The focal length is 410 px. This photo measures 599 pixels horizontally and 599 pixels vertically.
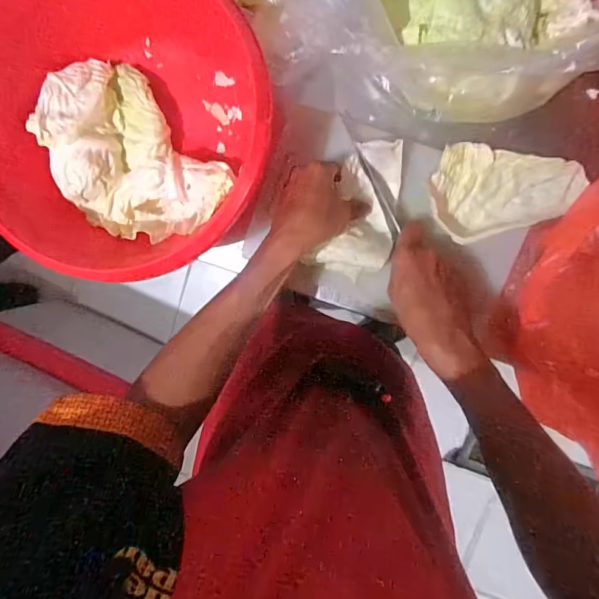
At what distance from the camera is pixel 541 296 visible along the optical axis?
437mm

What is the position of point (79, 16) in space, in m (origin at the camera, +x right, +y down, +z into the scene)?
(-0.237, -0.306, 0.388)

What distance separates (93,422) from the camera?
313 mm

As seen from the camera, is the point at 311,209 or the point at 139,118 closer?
the point at 311,209

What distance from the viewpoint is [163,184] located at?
41.4cm

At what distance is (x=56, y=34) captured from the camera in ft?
1.274

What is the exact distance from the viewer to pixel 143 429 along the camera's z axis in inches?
12.83

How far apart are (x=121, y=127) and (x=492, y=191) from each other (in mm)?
428

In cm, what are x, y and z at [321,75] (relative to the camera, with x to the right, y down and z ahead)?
(2.4, -25.9, 44.1)

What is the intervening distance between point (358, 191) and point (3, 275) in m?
1.423

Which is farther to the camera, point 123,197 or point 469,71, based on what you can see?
point 123,197

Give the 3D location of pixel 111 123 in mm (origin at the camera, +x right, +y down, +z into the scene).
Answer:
(-221, -207, 440)

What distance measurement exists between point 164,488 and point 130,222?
0.269 meters

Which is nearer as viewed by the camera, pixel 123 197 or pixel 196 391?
pixel 196 391

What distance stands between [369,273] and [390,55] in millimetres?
233

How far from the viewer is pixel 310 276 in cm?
49.8

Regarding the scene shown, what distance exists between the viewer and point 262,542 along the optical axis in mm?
381

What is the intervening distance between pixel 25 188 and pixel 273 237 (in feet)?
0.916

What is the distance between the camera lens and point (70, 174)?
1.381ft

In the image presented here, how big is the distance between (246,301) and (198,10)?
323mm

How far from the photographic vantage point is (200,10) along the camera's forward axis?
402 millimetres
